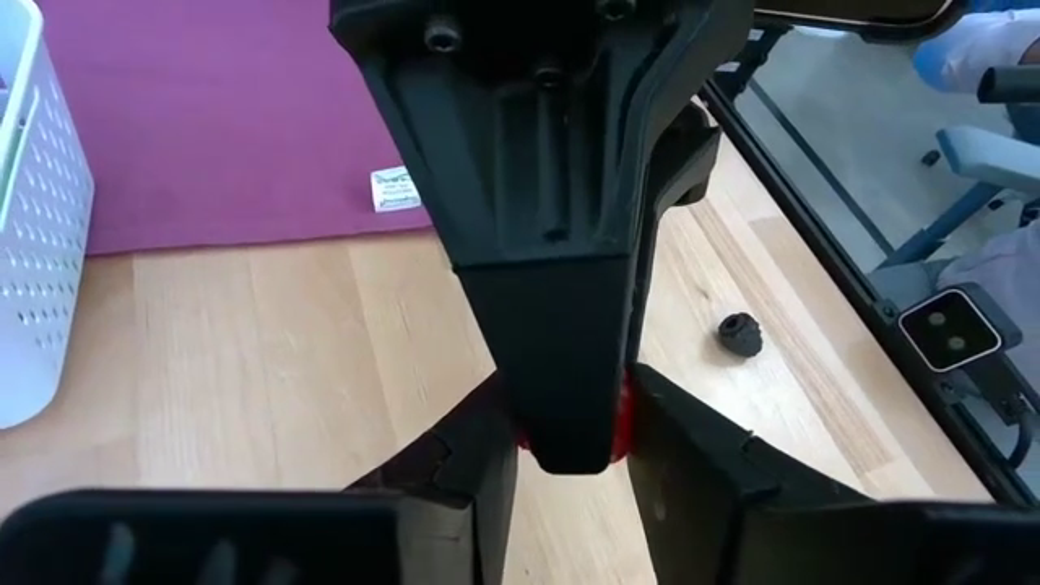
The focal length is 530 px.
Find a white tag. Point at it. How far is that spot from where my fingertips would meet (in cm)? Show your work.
Where the fingertips would meet: at (573, 389), depth ≈ 11.0 cm
White tag: at (395, 195), depth ≈ 28.5 cm
Forward = object depth - fingertip depth = 28.5 - 11.0 = 17.5 cm
Right of the fingertips ≈ -8.0 cm
Down from the fingertips ≈ -7.4 cm
Straight-line distance = sqrt(forward^2 + right^2 + down^2) = sqrt(17.5^2 + (-8.0)^2 + (-7.4)^2) = 20.6 cm
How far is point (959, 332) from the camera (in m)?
0.322
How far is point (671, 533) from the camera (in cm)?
7.7
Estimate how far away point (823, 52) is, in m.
2.738
